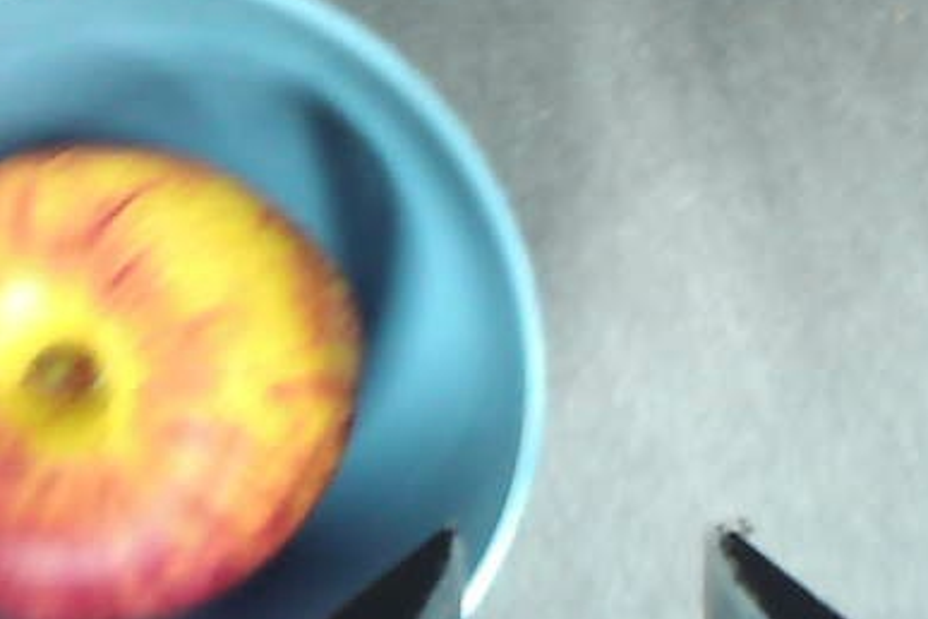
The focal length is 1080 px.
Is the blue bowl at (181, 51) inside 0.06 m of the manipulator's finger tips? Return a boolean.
false

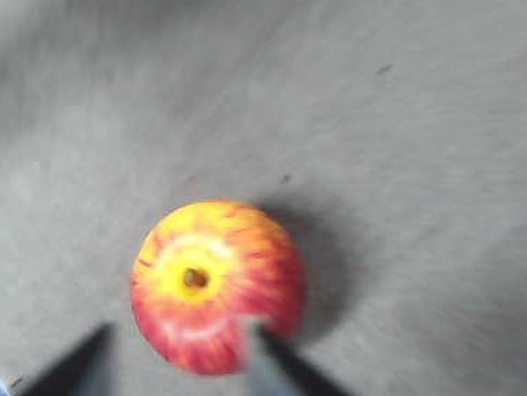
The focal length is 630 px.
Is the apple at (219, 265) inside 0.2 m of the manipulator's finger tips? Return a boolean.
true

